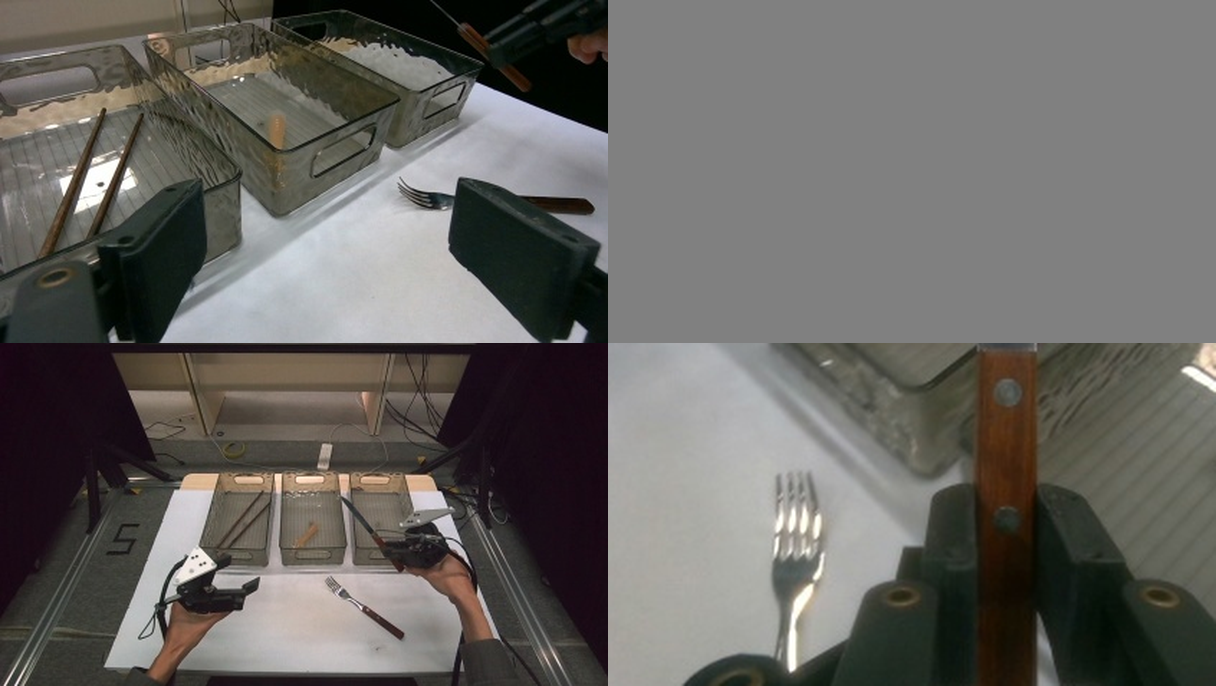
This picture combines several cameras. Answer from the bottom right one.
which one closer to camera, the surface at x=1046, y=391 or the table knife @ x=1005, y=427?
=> table knife @ x=1005, y=427
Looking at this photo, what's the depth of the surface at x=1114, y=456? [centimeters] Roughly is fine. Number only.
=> 24
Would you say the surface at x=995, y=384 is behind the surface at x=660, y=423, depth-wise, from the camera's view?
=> no
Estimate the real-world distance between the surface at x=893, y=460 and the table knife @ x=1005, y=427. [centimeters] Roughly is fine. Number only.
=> 18
